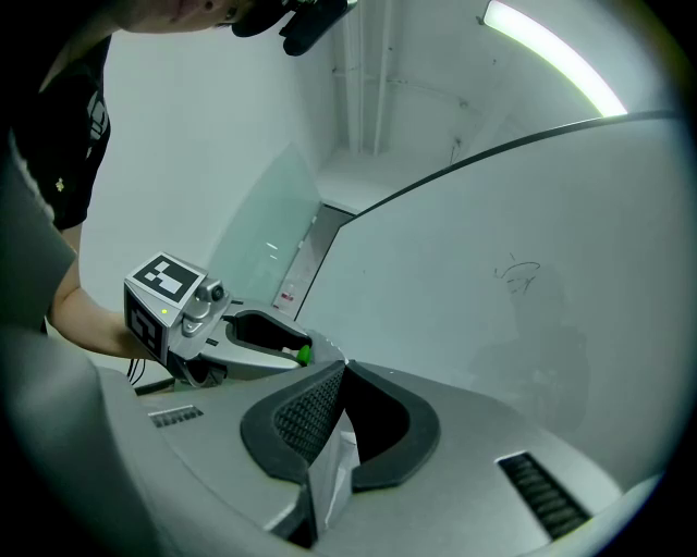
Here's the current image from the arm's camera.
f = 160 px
Input: The surface at (x=259, y=287) is how far from the camera, in cm? Leave out the unit.
Output: 151.9
Input: The surface at (x=337, y=370) is how far from the camera, in cm? Leave out the unit.
Output: 9.5
Input: Depth estimate for the surface at (x=459, y=341), please. In cm, please. Leave out the unit.
Output: 16.2
Input: Estimate how far from the lens the surface at (x=265, y=139) is. In cm, please. Leave out the unit.
Output: 106.3
Input: What's the camera's distance to the surface at (x=418, y=164), in cm? Leave out the unit.
Output: 216.9
Input: Could you estimate how far the surface at (x=306, y=333) is from the camera, in cm? Leave out the unit.
Output: 18.7
Input: What is the depth value of the surface at (x=345, y=141), in cm? Leave out the unit.
Output: 226.3
